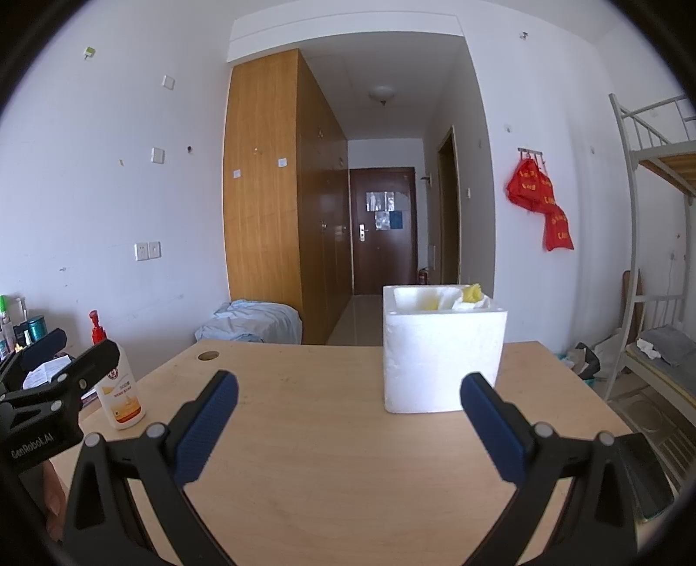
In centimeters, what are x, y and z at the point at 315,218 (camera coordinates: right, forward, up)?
(-27.2, 207.9, 62.7)

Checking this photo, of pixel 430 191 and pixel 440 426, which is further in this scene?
pixel 430 191

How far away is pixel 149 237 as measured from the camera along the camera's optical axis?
106.0 cm

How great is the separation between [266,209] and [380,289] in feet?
9.061

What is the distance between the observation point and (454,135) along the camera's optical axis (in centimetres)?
195.5

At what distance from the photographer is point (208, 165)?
1.467 metres

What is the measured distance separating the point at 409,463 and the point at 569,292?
1.861 meters

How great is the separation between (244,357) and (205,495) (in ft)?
1.278

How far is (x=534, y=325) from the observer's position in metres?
1.487

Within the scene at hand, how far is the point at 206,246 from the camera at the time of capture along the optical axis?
1561 mm

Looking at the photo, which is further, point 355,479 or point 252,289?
point 252,289

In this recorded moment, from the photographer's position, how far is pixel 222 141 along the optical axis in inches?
62.00

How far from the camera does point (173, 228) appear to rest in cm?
123.8

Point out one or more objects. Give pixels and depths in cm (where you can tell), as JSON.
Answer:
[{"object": "bunk bed", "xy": [653, 244]}, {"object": "box", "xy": [442, 352], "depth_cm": 33.4}]

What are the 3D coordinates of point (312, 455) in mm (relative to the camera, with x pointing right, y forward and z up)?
(-46, 291, -199)

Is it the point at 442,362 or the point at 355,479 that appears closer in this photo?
the point at 355,479

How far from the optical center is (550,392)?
347 millimetres

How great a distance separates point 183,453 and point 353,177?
423.8 cm
